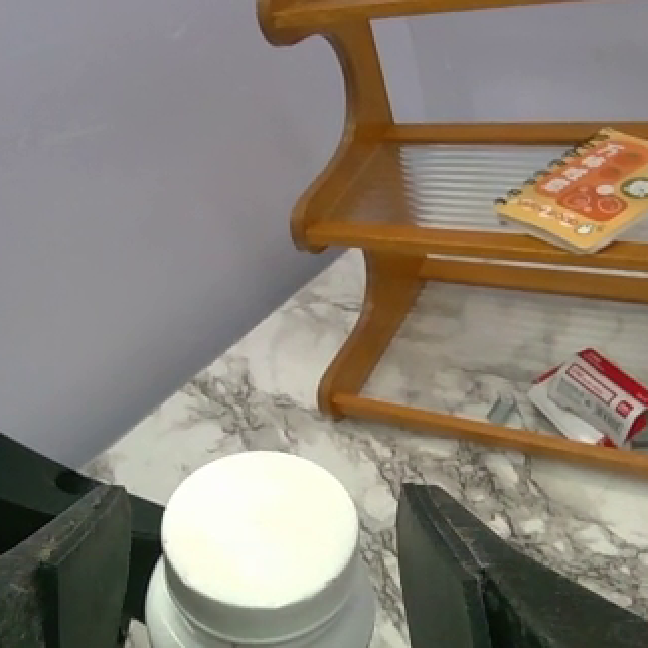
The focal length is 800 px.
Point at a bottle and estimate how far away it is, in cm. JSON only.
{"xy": [262, 600], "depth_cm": 14.3}
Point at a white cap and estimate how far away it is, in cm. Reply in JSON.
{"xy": [262, 524], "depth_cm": 15.4}
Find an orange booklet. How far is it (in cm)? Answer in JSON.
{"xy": [614, 178], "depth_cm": 47.5}
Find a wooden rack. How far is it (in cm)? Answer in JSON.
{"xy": [369, 202], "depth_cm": 56.5}
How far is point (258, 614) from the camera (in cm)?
14.3
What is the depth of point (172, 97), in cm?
66.4
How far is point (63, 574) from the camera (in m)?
0.10
